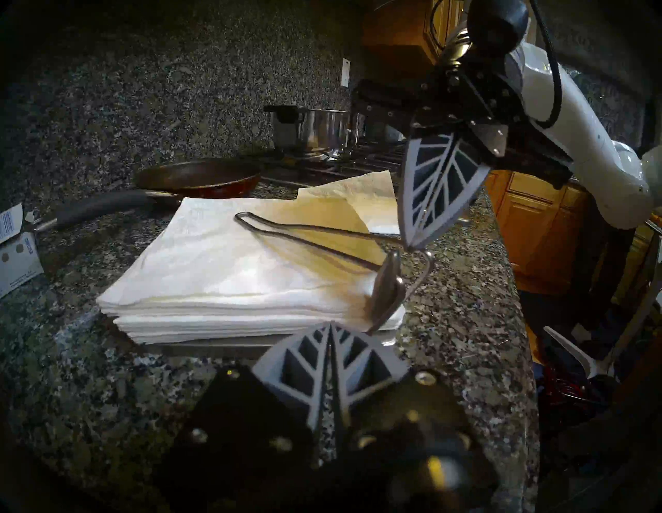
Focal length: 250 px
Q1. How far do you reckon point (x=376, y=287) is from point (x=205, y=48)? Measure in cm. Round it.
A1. 63 centimeters

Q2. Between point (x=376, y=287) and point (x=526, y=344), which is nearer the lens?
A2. point (x=376, y=287)

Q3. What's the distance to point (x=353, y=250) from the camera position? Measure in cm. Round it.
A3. 18 centimeters

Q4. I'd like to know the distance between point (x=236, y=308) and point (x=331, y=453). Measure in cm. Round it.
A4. 9 centimeters

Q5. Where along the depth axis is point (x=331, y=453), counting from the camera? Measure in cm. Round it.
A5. 11 centimeters

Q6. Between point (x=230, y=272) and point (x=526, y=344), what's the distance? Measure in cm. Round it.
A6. 22 centimeters

